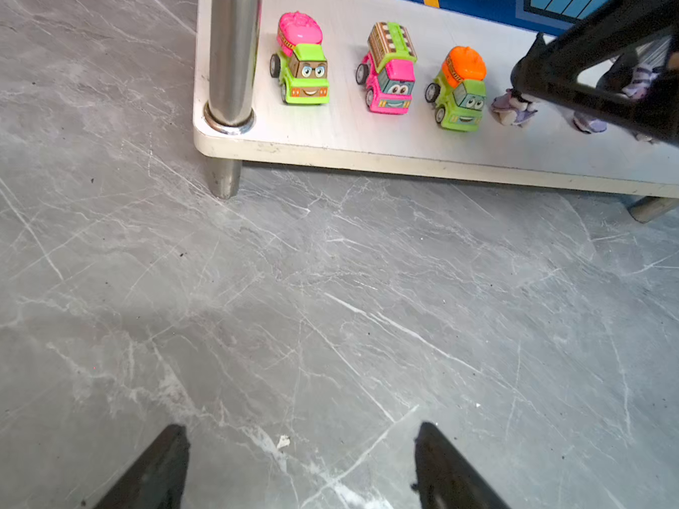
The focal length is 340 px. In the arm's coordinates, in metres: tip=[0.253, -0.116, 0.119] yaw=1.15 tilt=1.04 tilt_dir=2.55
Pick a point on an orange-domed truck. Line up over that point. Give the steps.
Orange-domed truck: pixel (456, 93)
Spot straight below the gripper: (250, 454)
Offset right in the picture: about 0.118 m
Offset up in the picture: about 0.208 m
Picture right, in the arm's axes = (cos(yaw), sin(yaw)) = (cos(1.15), sin(1.15)) = (0.408, 0.913)
Picture up, in the arm's axes = (-sin(yaw), cos(yaw)) = (-0.913, 0.408)
Move = offset right * picture right + offset up * picture up = 0.118 * (0.408, 0.913) + 0.208 * (-0.913, 0.408) = (-0.142, 0.193) m
Goal = tip + move = (0.253, -0.116) + (-0.142, 0.193) = (0.111, 0.077) m
Distance to move = sqrt((-0.142)^2 + 0.193^2) = 0.240 m
Already lined up (within 0.02 m)? 0.240 >= 0.02, so no
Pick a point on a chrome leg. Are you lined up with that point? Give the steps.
Chrome leg: pixel (221, 168)
Spot straight below the gripper: (250, 454)
Offset right in the picture: about -0.036 m
Offset up in the picture: about 0.157 m
Picture right, in the arm's axes = (cos(yaw), sin(yaw)) = (cos(1.15), sin(1.15)) = (0.408, 0.913)
Picture up, in the arm's axes = (-sin(yaw), cos(yaw)) = (-0.913, 0.408)
Move = offset right * picture right + offset up * picture up = -0.036 * (0.408, 0.913) + 0.157 * (-0.913, 0.408) = (-0.158, 0.031) m
Goal = tip + move = (0.253, -0.116) + (-0.158, 0.031) = (0.095, -0.085) m
Distance to move = sqrt((-0.158)^2 + 0.031^2) = 0.161 m
Lined up (within 0.02 m)? 0.161 >= 0.02, so no
